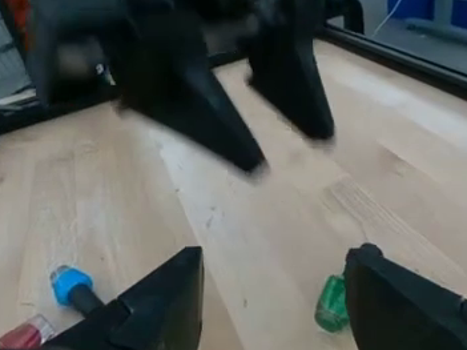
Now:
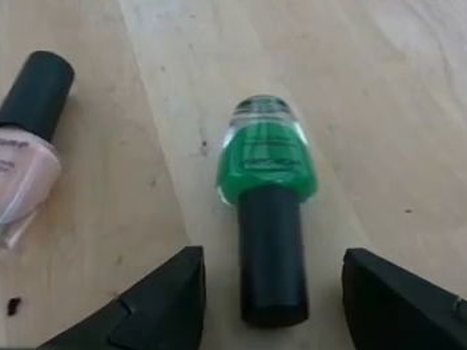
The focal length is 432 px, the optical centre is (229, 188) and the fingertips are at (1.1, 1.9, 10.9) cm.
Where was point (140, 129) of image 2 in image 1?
[213, 300]
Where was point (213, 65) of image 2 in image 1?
[245, 261]
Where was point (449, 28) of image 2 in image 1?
[368, 219]
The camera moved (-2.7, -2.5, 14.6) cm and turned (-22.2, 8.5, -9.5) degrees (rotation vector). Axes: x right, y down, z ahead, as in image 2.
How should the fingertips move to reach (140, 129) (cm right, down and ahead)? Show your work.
Match in image 1: (213, 300)
Lens distortion: small
Without the rotation = (213, 300) rotated by (22.2, -8.5, 9.5) degrees = (144, 121)
Disparity in y = 121 - 129 = -8 px, too small to triangulate
Depth ~ 13.5 cm
Right of the camera = (x - centre x) * depth / focal length = (140 - 229) * 13.5 / 432 = -2.8 cm
Down from the camera = (y - centre y) * depth / focal length = (129 - 188) * 13.5 / 432 = -1.8 cm
Offset = (right, down, depth) - fingertips = (-2.8, -1.8, 13.5) - (1.1, 1.9, 10.9) = (-3.9, -3.7, 2.6) cm
Between the fingers? no
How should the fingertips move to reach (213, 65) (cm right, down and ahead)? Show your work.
Match in image 1: (245, 261)
Lens distortion: small
Without the rotation = (245, 261) rotated by (22.2, -8.5, 9.5) degrees = (182, 88)
Disparity in x = 182 - 213 = -31 px
Pixels from centre = 182 - 229 = -47 px
Depth = (focal length * move right - pixels from centre * move ahead) / disparity = (432 * (-2.7) - (-47) * 14.6) / (-31) = (-1166.4 - (-686.2)) / (-31) = -480.2 / (-31) = 15.5 cm
Right of the camera = (x - centre x) * depth / focal length = (213 - 229) * 15.5 / 432 = -0.6 cm
Down from the camera = (y - centre y) * depth / focal length = (65 - 188) * 15.5 / 432 = -4.4 cm
Offset = (right, down, depth) - fingertips = (-0.6, -4.4, 15.5) - (1.1, 1.9, 10.9) = (-1.7, -6.3, 4.6) cm
Between the fingers? no
